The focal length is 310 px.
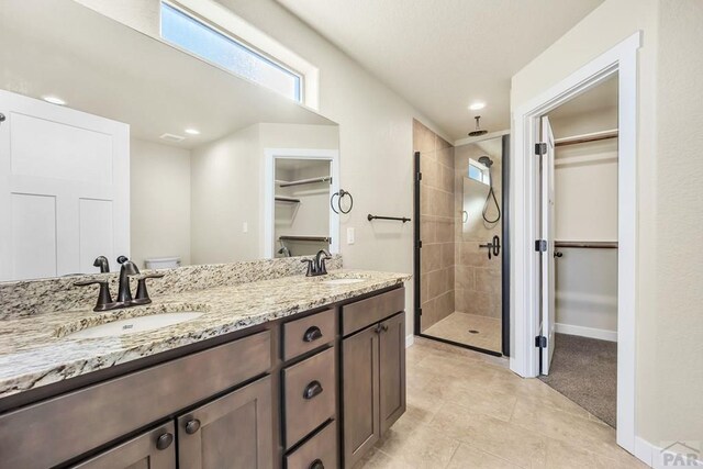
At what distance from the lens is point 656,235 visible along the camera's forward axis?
1.46m

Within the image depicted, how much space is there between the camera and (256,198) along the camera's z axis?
1.76 m

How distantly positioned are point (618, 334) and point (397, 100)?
8.32 ft

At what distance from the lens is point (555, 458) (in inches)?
60.9

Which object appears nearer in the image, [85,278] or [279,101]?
[85,278]

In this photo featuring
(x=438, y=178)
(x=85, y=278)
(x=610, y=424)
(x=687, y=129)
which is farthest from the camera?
(x=438, y=178)

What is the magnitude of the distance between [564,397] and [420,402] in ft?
3.35

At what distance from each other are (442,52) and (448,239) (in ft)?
7.65

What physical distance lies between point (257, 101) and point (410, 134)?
1.95m

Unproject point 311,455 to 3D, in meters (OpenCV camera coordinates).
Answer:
(-0.15, 0.85, 1.18)

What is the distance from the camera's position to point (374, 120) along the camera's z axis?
2.70 metres

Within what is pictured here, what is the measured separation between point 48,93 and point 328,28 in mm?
1618

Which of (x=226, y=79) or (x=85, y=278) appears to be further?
(x=226, y=79)

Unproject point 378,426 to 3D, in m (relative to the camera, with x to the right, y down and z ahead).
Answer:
(0.13, 0.96, 1.52)

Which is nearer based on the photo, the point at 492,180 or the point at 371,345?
the point at 371,345

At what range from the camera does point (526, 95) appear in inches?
97.5

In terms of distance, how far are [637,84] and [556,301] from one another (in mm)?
2663

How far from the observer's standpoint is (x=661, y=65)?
1434mm

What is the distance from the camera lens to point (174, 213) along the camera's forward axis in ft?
4.59

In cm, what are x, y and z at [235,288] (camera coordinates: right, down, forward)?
(-57, 26, 149)

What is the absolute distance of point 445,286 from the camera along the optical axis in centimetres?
397

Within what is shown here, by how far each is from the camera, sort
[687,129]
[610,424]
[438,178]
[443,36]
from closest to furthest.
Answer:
[687,129], [610,424], [443,36], [438,178]

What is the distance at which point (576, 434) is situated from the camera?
173cm
